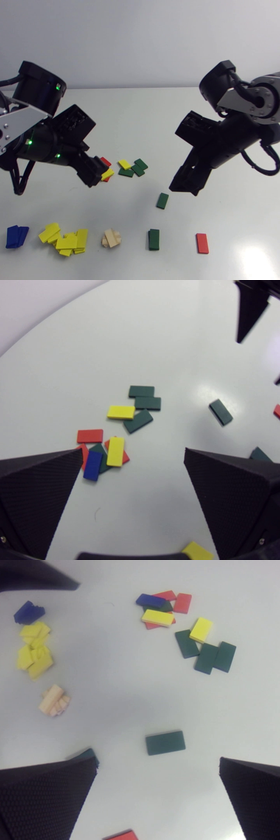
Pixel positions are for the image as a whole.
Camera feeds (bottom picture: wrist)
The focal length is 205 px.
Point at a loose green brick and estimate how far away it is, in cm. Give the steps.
Position in the image: (165, 743)
Edges: (146, 746), (184, 739)
Apparent size = sqrt((184 - 146)**2 + (746 - 739)**2) = 39 px
Real size ~ 4.3 cm
Depth = focal length * real size / apparent size = 205 * 4.3 / 39 = 22.6 cm
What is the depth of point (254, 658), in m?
0.250
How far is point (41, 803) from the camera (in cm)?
5.4
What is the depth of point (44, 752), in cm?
23.7
